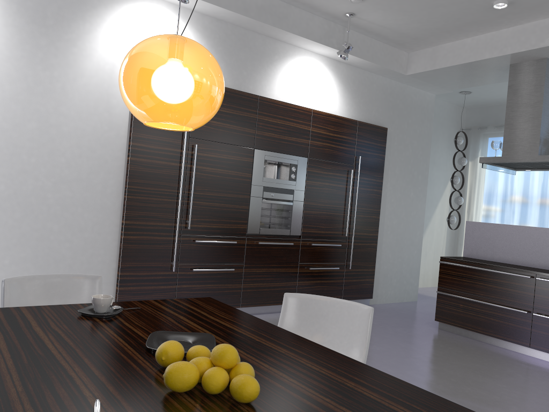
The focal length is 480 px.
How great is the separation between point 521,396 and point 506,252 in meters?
2.21

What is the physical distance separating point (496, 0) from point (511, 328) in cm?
331

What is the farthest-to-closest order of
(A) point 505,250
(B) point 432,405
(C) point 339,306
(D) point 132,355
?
(A) point 505,250 > (C) point 339,306 > (D) point 132,355 > (B) point 432,405

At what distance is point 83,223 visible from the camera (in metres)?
4.36

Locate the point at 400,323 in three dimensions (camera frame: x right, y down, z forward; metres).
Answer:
(1.52, 1.41, 5.74)

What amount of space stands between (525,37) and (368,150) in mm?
2211

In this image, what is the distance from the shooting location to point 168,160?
4750mm

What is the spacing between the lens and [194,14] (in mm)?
4893

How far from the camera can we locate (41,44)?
407 cm

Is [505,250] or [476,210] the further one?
[476,210]

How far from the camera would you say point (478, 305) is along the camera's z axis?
5.20 meters

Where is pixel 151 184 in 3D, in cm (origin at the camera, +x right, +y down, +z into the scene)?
(-120, -21, 465)

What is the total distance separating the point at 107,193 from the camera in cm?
447

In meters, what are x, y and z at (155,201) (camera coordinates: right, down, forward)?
(-1.17, -0.04, 4.69)

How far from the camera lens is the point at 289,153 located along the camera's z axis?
5.65 meters

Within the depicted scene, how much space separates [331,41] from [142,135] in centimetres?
254

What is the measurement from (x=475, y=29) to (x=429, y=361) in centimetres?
374

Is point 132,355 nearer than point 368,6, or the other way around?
point 132,355

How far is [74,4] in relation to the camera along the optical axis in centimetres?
421

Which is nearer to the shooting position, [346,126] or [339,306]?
[339,306]

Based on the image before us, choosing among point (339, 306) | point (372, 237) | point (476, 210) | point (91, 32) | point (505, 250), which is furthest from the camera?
point (476, 210)

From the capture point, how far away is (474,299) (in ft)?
17.2

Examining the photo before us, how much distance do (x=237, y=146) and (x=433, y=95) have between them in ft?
12.1
